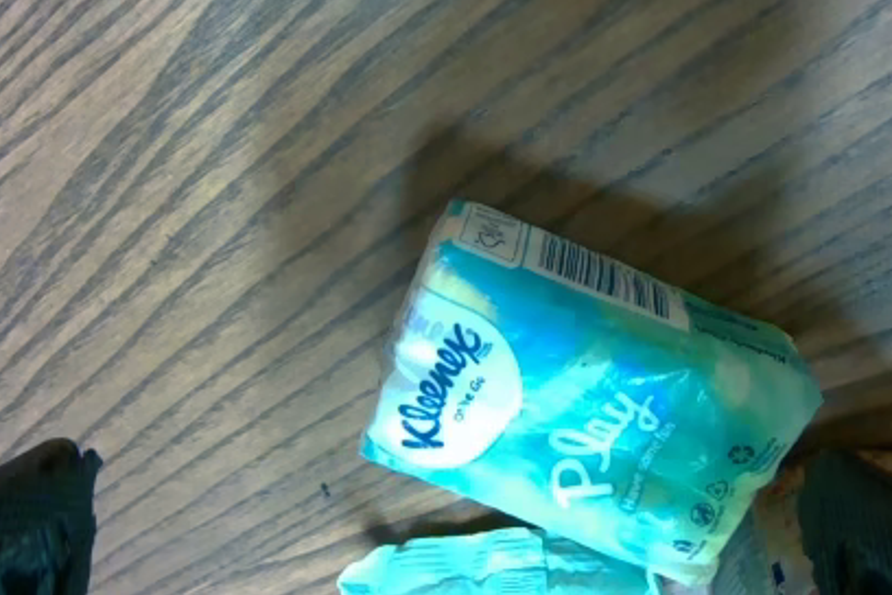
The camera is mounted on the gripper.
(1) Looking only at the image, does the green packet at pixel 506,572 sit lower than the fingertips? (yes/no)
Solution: yes
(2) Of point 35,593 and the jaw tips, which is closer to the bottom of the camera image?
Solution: point 35,593
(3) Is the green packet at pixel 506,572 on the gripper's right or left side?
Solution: right
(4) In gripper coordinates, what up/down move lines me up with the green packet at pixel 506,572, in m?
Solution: down: 0.087 metres
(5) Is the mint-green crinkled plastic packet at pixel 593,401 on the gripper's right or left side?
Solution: right
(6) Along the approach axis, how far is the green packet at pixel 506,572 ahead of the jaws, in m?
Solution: approx. 0.056 metres
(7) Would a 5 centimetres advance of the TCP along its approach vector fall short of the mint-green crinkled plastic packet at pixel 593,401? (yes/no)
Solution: no
